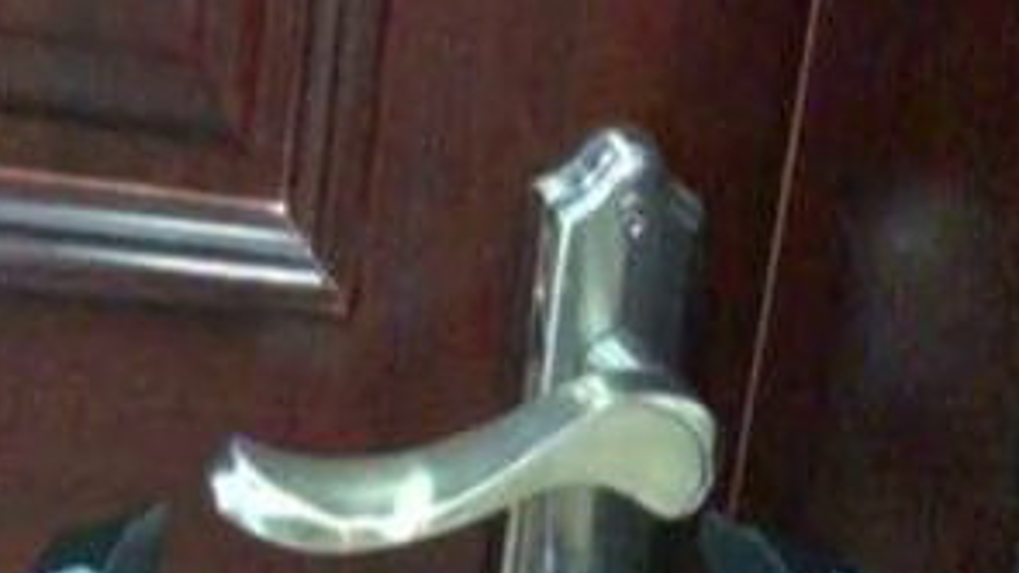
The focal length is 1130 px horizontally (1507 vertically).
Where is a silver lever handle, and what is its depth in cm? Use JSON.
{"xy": [630, 433], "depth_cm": 25.2}
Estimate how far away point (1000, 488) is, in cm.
22.5
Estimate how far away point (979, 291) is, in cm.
23.3
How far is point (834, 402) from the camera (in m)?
0.271
